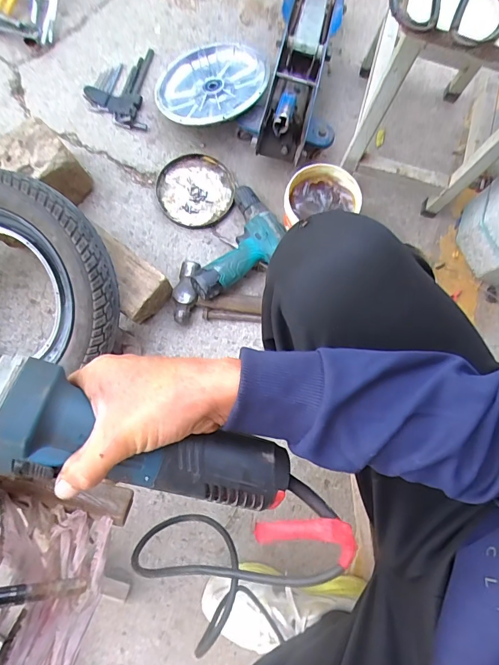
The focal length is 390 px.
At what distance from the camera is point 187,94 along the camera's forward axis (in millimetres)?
743

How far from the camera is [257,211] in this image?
0.685m

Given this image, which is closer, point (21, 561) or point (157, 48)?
point (21, 561)

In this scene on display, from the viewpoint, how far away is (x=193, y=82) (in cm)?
74.4

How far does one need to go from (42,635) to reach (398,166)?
77.2 centimetres

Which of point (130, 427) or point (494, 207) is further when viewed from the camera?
point (494, 207)

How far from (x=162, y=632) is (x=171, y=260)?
0.601 m

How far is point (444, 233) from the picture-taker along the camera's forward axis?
0.756 metres

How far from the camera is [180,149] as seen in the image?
74.6 cm

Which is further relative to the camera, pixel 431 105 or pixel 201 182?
pixel 431 105

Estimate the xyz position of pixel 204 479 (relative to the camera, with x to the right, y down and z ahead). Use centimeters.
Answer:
(-3.2, 10.5, 28.2)

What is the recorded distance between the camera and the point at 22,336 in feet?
2.276

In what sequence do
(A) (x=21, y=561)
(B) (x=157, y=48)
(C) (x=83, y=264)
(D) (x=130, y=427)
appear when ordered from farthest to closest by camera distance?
(B) (x=157, y=48) → (C) (x=83, y=264) → (A) (x=21, y=561) → (D) (x=130, y=427)

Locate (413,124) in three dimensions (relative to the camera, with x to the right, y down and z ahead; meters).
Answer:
(0.338, -0.427, 0.809)

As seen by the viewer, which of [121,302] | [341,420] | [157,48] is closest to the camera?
[341,420]

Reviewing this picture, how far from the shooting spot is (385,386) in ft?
0.934

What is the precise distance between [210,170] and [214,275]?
23.5cm

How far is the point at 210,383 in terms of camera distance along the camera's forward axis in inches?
10.12

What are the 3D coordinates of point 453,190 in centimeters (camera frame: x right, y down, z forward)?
(35.0, -24.3, 67.5)

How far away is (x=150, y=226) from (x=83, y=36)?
414 mm

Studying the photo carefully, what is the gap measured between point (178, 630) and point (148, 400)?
54.9cm

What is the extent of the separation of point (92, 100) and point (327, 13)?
44.8 centimetres

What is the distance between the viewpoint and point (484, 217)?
0.691 m
